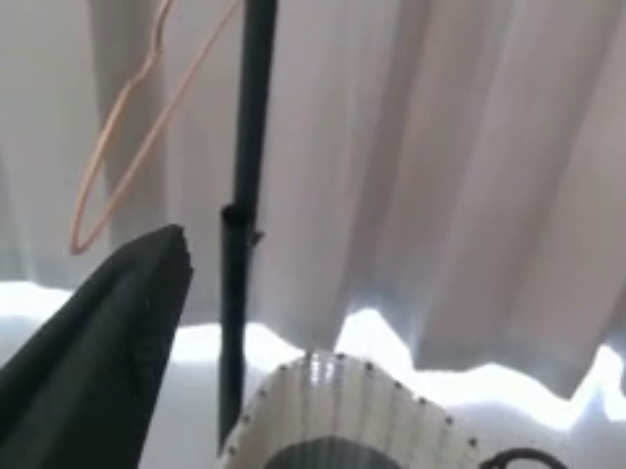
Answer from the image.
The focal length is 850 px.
What's nearer the camera in this picture, the spot at <465, 444> or the spot at <569, 358>?
Answer:
The spot at <465, 444> is the nearer one.
How far from the spot at <468, 76> is the spot at <569, 358>?
Answer:
Around 56.0 centimeters.
Let me know the depth of the spot at <549, 66>.
Answer:
Estimated at 101.6 centimeters.
the camera and the spot at <202, 71> less than 51 centimeters apart? Yes or no?
Answer:
No
Which one's nearer, the spot at <366, 147> or the spot at <549, 431>?
Answer:
The spot at <366, 147> is closest.
Give me the range from the camera to the spot at <468, 76>.
Answer:
It's roughly 105.6 centimeters from the lens.
